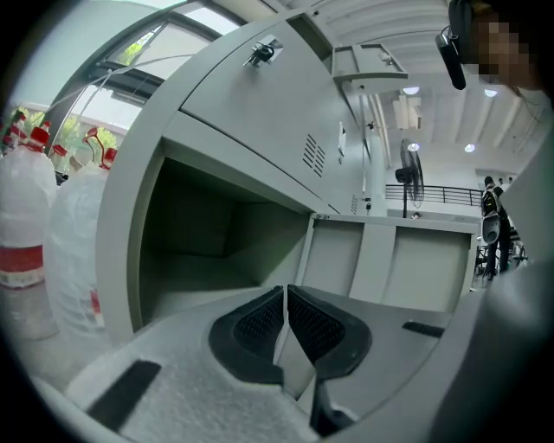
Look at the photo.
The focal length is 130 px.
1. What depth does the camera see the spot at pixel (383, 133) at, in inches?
Looks like 149.7 in.
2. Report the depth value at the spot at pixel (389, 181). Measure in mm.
Estimated at 5237 mm.
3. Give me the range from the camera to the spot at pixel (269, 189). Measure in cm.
I'd estimate 16.4 cm.
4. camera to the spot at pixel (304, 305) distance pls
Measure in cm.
Approximately 7.9 cm.
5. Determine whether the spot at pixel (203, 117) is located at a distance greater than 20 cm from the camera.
No.
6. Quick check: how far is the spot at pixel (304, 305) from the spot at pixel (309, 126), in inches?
Estimated: 10.5 in.
